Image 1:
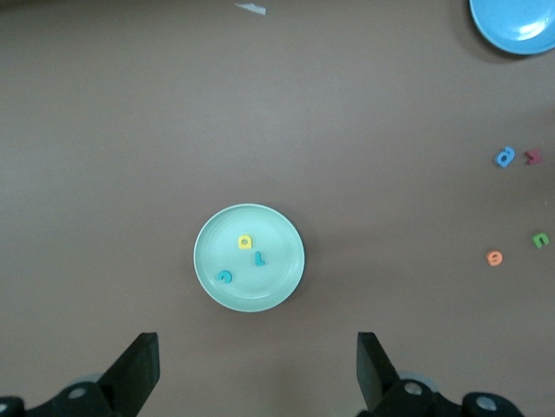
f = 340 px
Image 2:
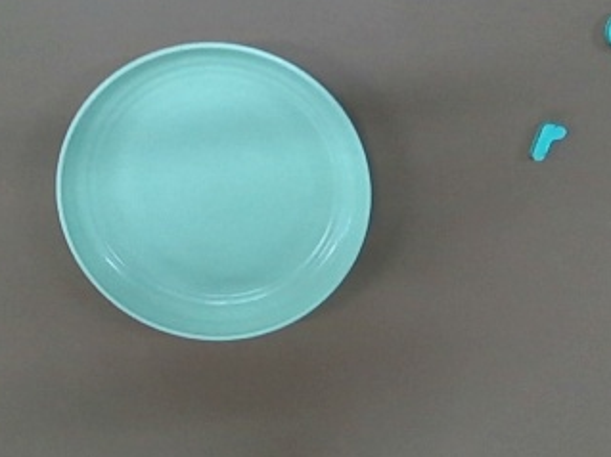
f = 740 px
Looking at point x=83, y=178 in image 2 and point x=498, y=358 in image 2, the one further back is point x=498, y=358 in image 2.
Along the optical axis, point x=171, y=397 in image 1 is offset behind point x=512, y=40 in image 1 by 10 centimetres.
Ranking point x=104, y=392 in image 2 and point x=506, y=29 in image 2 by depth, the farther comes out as point x=104, y=392 in image 2.
